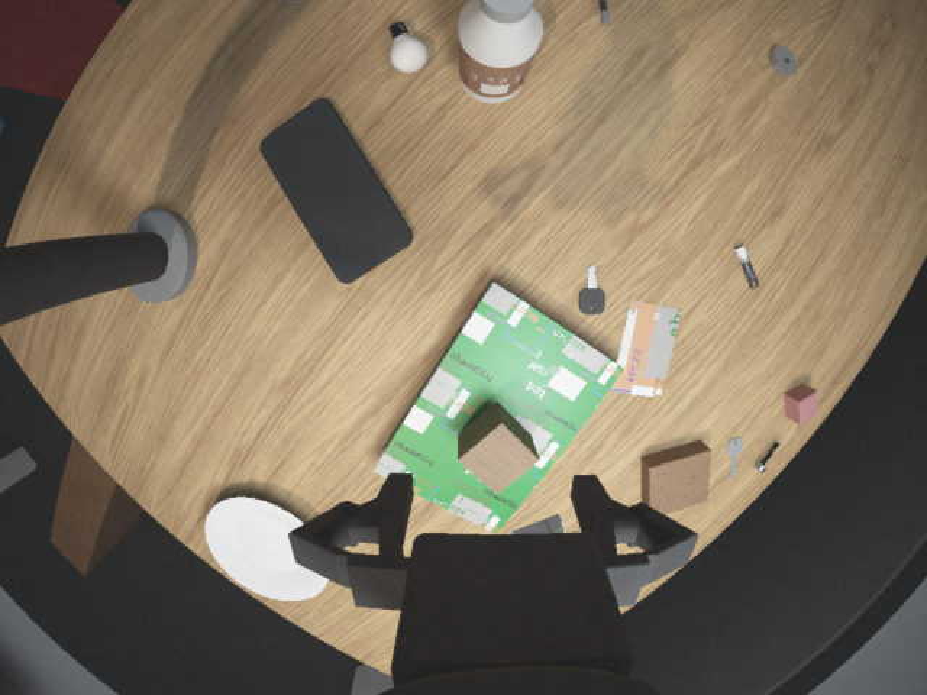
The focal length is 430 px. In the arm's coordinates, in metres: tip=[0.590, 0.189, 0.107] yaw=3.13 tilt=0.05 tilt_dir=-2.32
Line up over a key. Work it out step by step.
Key: at (591, 296)
Where the gripper would land: (476, 362)
Error right in the image ≈ 0.099 m
Error up in the image ≈ 0.053 m
Image right, in the arm's axes = (cos(yaw), sin(yaw)) = (cos(3.13), sin(3.13)) = (-1.000, 0.012)
Image up, in the arm's axes = (-sin(yaw), cos(yaw)) = (-0.012, -1.000)
Move = error right × image right + error up × image up = 0.099 × (-1.000, 0.012) + 0.053 × (-0.012, -1.000) = (-0.100, -0.052) m
Goal = tip + move = (0.590, 0.189) + (-0.100, -0.052) = (0.490, 0.137) m
Distance to move = √((-0.100)² + (-0.052)²) = 0.113 m
Lined up to begin with (within 0.02 m)? 0.113 ≥ 0.02, so no
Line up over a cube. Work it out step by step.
Cube: at (497, 448)
Where the gripper would land: (476, 362)
Error right in the image ≈ 0.016 m
Error up in the image ≈ -0.054 m
Image right, in the arm's axes = (cos(yaw), sin(yaw)) = (cos(3.13), sin(3.13)) = (-1.000, 0.012)
Image up, in the arm's axes = (-sin(yaw), cos(yaw)) = (-0.012, -1.000)
Move = error right × image right + error up × image up = 0.016 × (-1.000, 0.012) + (-0.054) × (-0.012, -1.000) = (-0.015, 0.054) m
Goal = tip + move = (0.590, 0.189) + (-0.015, 0.054) = (0.575, 0.243) m
Distance to move = √((-0.015)² + 0.054²) = 0.056 m
Lined up to begin with (within 0.02 m)? 0.056 ≥ 0.02, so no
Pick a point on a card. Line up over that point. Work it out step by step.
Card: at (646, 348)
Where the gripper would land: (476, 362)
Error right in the image ≈ 0.158 m
Error up in the image ≈ 0.007 m
Image right, in the arm's axes = (cos(yaw), sin(yaw)) = (cos(3.13), sin(3.13)) = (-1.000, 0.012)
Image up, in the arm's axes = (-sin(yaw), cos(yaw)) = (-0.012, -1.000)
Move = error right × image right + error up × image up = 0.158 × (-1.000, 0.012) + 0.007 × (-0.012, -1.000) = (-0.158, -0.005) m
Goal = tip + move = (0.590, 0.189) + (-0.158, -0.005) = (0.432, 0.184) m
Distance to move = √((-0.158)² + (-0.005)²) = 0.158 m
Lined up to begin with (within 0.02 m)? 0.158 ≥ 0.02, so no
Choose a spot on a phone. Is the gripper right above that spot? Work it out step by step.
Phone: at (335, 191)
Where the gripper would land: (476, 362)
Error right in the image ≈ -0.117 m
Error up in the image ≈ 0.139 m
Image right, in the arm's axes = (cos(yaw), sin(yaw)) = (cos(3.13), sin(3.13)) = (-1.000, 0.012)
Image up, in the arm's axes = (-sin(yaw), cos(yaw)) = (-0.012, -1.000)
Move = error right × image right + error up × image up = -0.117 × (-1.000, 0.012) + 0.139 × (-0.012, -1.000) = (0.115, -0.140) m
Goal = tip + move = (0.590, 0.189) + (0.115, -0.140) = (0.705, 0.049) m
Distance to move = √(0.115² + (-0.140)²) = 0.181 m
Lined up (within 0.02 m)? 0.181 ≥ 0.02, so no
